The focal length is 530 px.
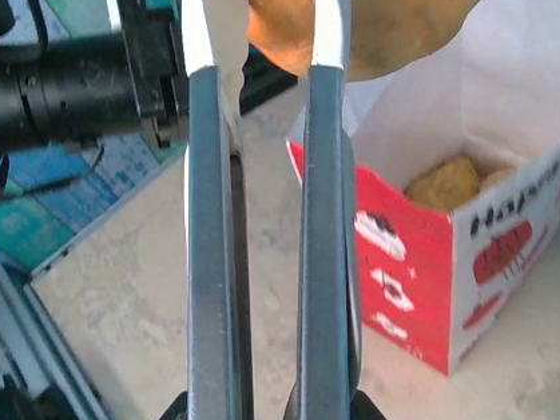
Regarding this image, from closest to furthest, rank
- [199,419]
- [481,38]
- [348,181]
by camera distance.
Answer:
[199,419] < [348,181] < [481,38]

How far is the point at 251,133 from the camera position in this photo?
70.0 centimetres

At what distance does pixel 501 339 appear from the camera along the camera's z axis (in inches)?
18.39

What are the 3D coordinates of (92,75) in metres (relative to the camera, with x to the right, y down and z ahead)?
(-0.097, -0.069, 0.271)

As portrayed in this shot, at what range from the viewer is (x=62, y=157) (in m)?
0.67

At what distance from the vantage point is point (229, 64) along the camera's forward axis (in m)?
0.12

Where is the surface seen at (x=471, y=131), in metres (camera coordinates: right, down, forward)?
(0.188, -0.076, 0.524)

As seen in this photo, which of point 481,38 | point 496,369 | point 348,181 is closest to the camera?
point 348,181

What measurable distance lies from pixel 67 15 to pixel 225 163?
0.57 metres

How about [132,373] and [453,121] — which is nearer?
[453,121]

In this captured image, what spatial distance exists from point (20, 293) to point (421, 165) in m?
0.52

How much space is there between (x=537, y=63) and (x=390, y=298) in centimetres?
20.7

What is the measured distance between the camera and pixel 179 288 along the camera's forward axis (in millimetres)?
594

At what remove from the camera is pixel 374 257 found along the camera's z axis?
1.198 feet

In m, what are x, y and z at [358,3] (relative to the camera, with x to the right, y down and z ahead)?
(0.025, -0.066, 0.172)

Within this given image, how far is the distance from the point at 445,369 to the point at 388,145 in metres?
0.20

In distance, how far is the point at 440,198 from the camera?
51.1 cm

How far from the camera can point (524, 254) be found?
0.36 m

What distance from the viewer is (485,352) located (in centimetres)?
46.5

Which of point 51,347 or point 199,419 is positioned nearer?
point 199,419

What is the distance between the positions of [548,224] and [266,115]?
0.41 meters

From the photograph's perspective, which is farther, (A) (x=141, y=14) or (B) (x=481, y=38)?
(B) (x=481, y=38)

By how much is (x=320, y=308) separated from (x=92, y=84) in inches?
9.04
